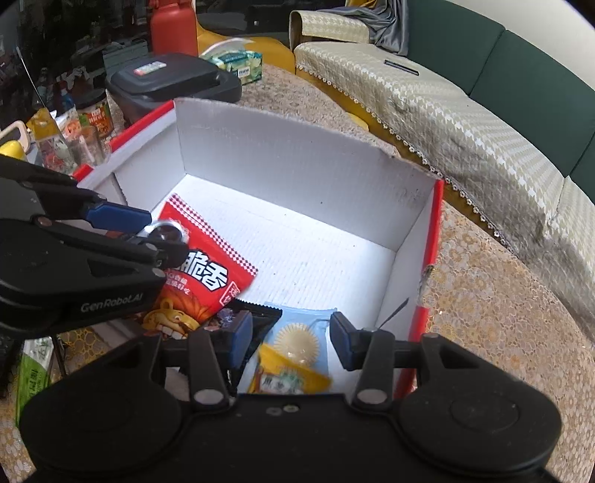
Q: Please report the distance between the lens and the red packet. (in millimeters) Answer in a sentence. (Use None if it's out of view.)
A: As far as I can tell, the red packet is 205 mm from the camera.
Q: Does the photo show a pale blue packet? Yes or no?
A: yes
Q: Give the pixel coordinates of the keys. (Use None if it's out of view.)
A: None
